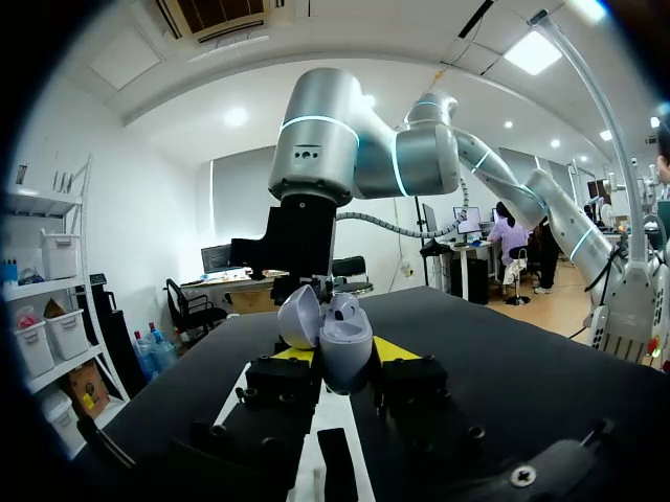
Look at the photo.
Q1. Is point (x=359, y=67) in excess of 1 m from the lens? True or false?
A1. true

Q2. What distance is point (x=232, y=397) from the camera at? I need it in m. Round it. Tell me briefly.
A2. Approximately 0.2 m.

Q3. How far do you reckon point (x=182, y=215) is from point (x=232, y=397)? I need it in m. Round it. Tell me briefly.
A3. roughly 3.0 m

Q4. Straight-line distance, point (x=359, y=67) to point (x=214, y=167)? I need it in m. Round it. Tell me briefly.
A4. Around 2.5 m, point to point.

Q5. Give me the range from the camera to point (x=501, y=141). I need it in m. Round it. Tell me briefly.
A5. Point (x=501, y=141) sits about 2.9 m away.

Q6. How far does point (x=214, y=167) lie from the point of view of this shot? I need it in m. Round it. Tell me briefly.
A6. 2.7 m from the camera.

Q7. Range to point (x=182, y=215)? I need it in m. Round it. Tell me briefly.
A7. Looks like 2.3 m.

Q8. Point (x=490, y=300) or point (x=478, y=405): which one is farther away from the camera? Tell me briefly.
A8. Point (x=490, y=300) sits farther back.

